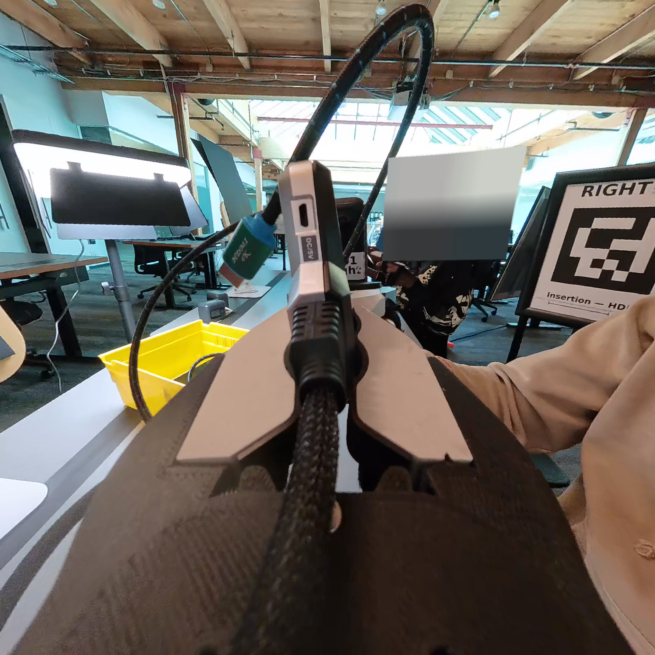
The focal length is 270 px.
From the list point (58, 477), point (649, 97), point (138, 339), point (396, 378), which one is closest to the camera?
point (396, 378)

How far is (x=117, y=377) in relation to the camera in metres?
0.463

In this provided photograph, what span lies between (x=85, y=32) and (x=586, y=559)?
669.3 cm

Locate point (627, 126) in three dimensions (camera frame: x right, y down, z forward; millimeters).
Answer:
(4852, -3258, 4444)

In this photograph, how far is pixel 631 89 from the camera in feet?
13.556

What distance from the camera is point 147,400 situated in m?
0.452

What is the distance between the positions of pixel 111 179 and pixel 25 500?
1.419 feet

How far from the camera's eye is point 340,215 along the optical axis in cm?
26.2

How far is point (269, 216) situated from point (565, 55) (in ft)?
21.445

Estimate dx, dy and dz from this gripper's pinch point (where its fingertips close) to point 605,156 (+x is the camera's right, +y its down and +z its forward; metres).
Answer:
(4.837, -2.965, 4.633)

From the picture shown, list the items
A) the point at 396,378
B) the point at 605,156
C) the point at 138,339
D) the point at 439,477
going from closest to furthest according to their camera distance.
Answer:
the point at 439,477 → the point at 396,378 → the point at 138,339 → the point at 605,156

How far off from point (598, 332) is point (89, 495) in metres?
0.672

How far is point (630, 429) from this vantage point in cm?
29.4

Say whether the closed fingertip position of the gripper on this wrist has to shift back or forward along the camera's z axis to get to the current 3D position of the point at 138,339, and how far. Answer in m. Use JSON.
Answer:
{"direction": "forward", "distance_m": 0.033}

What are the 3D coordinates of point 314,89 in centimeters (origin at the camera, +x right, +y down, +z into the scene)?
(-21.0, -380.4, 440.0)

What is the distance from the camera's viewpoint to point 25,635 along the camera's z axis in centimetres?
4.1

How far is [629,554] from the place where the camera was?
0.257 meters

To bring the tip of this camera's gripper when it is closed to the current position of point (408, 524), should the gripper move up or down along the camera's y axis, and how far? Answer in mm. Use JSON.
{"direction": "down", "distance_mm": 44}

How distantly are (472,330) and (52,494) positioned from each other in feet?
10.707

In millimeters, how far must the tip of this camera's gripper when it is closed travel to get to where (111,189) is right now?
457

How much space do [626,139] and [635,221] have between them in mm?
6530

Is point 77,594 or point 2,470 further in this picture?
point 2,470

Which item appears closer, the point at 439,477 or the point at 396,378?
the point at 439,477

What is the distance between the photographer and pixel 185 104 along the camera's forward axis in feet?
14.929

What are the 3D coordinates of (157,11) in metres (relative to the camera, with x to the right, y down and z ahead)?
(-2.149, -3.997, 3.479)

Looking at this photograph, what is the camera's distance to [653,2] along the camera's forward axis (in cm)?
308.6
